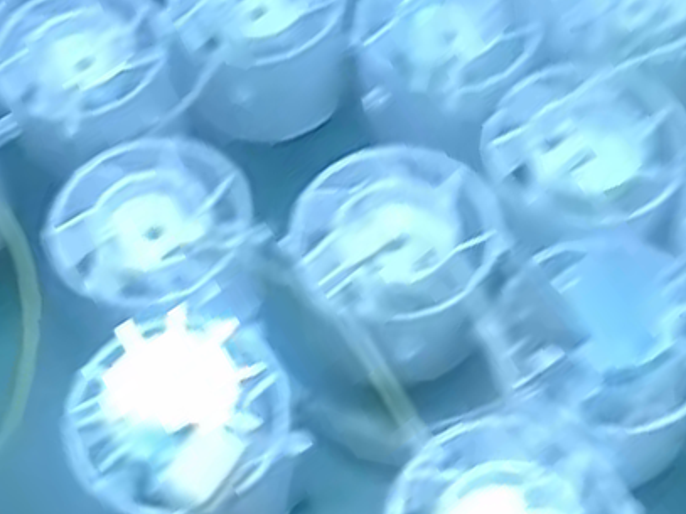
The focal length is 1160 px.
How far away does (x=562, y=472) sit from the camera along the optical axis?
0.25 metres

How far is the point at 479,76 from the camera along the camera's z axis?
1.004 ft

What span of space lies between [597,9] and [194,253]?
5.00 inches

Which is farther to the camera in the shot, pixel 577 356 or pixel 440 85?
pixel 440 85

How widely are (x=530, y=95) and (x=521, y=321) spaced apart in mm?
68

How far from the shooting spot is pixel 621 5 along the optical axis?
31.3 cm

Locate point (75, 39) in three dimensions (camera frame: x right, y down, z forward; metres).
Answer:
(-0.075, -0.061, 0.321)

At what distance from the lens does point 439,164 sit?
0.945 feet

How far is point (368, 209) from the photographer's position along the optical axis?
0.932 feet

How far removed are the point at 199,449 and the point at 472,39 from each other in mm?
137

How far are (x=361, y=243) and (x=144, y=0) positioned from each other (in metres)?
0.10

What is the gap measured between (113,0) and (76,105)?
0.04 metres

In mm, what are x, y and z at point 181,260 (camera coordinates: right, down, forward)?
(-39, 1, 282)

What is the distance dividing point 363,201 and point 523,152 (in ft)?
0.14

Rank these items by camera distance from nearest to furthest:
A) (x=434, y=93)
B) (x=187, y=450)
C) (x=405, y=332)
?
(x=187, y=450), (x=405, y=332), (x=434, y=93)

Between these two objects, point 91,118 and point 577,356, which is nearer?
point 577,356

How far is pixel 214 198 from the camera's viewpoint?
11.32 inches

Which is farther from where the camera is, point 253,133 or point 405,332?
point 253,133

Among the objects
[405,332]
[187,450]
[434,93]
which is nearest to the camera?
[187,450]

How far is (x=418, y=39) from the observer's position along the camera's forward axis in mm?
313

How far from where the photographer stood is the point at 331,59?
1.036 ft

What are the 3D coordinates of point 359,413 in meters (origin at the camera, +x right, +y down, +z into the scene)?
(0.004, 0.038, 0.279)

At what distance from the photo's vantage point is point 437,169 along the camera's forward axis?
28.8cm
